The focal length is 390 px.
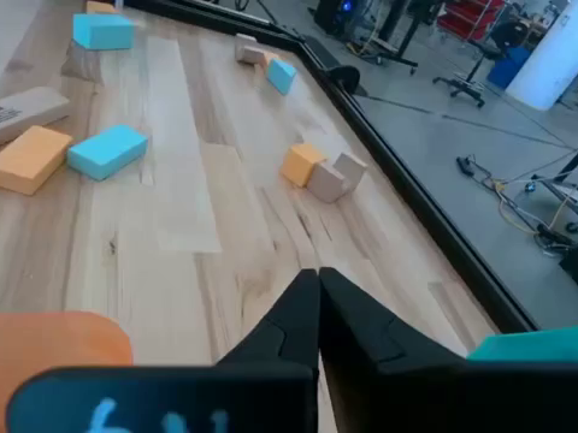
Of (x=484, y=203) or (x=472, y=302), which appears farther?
(x=484, y=203)

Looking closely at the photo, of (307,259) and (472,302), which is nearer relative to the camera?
(307,259)

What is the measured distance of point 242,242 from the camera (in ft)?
0.977

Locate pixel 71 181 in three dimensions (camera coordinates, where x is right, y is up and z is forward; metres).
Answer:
(-0.160, 0.026, 0.280)

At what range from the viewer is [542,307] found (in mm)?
1900

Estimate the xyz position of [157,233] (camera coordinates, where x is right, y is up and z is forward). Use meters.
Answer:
(-0.093, -0.012, 0.272)

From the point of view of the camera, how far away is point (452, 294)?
0.344 m

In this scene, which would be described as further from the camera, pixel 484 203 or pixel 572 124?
pixel 572 124

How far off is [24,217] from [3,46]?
260 millimetres

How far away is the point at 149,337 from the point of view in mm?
212

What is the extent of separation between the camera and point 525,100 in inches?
163.61

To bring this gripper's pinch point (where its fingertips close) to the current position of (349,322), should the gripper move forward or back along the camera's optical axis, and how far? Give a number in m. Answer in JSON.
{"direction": "back", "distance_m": 0.038}

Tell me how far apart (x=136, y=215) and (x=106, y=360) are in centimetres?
15.5

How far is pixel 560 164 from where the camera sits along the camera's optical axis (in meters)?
3.649

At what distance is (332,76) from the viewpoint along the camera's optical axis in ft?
2.086

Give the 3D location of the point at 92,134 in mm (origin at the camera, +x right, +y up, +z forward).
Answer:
(-171, 71, 331)

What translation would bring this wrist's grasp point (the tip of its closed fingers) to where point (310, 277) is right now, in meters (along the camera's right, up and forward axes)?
(-0.002, 0.004, -0.010)

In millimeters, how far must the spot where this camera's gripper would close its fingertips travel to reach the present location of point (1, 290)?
186

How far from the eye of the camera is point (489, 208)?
2.530 meters

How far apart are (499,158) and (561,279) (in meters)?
1.475

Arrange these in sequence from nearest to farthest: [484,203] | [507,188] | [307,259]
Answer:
[307,259] → [484,203] → [507,188]

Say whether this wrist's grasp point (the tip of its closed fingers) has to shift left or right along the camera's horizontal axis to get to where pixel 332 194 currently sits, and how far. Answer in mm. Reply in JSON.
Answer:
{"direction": "right", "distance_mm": 35}

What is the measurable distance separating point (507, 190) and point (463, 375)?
3.153 m

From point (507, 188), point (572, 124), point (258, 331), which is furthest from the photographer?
point (572, 124)

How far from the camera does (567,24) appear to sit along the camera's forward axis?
12.012 feet

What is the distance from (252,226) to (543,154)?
4320 millimetres

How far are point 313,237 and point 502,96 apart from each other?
5063mm
